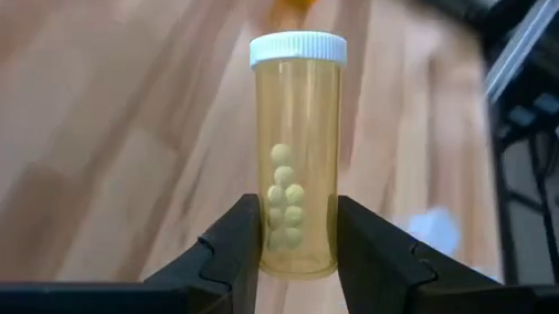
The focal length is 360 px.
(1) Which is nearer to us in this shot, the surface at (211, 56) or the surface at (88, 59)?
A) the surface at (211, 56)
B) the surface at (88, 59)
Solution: B)
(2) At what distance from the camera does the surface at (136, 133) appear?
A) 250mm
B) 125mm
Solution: A)
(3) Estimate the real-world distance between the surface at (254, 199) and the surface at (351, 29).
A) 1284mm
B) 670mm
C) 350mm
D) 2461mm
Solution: C)
